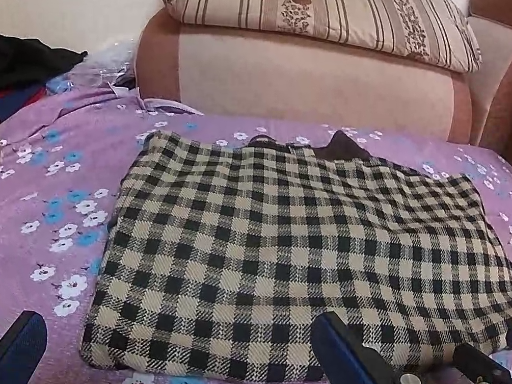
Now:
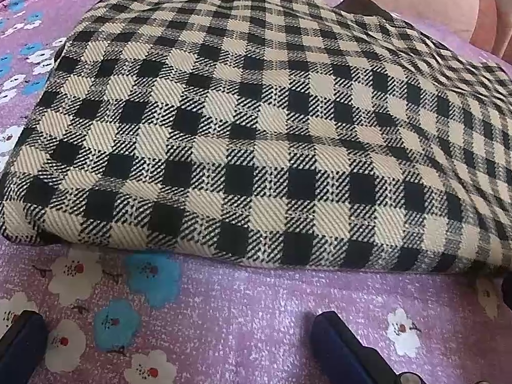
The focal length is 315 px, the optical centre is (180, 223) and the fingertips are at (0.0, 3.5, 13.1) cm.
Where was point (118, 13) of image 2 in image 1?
[153, 186]
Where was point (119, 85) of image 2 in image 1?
[162, 263]
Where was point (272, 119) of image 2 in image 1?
[264, 287]
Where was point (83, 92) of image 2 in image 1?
[136, 264]
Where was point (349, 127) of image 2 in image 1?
[317, 286]
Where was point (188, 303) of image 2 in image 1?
out of view
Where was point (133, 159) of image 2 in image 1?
[174, 318]
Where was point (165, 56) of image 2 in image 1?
[192, 240]
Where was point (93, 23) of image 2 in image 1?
[136, 199]
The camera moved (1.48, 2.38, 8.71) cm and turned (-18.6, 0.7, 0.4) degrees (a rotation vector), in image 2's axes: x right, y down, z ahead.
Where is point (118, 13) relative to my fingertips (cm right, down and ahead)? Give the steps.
In image 1: (153, 186)
Lens distortion: too large to triangulate
Depth by eye ≈ 19.4 cm
Right of the camera ≈ -4.6 cm
Down from the camera ≈ -15.8 cm
Offset = (right, down, depth) - fingertips = (-4.6, -15.8, 19.4) - (0.0, 3.5, 13.1) = (-4.6, -19.3, 6.3) cm
Between the fingers? no
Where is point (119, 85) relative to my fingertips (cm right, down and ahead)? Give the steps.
In image 1: (162, 263)
Lens distortion: too large to triangulate
Depth by eye ≈ 15.0 cm
Right of the camera ≈ -3.1 cm
Down from the camera ≈ -7.1 cm
Offset = (right, down, depth) - fingertips = (-3.1, -7.1, 15.0) - (0.0, 3.5, 13.1) = (-3.1, -10.6, 1.9) cm
Between the fingers? no
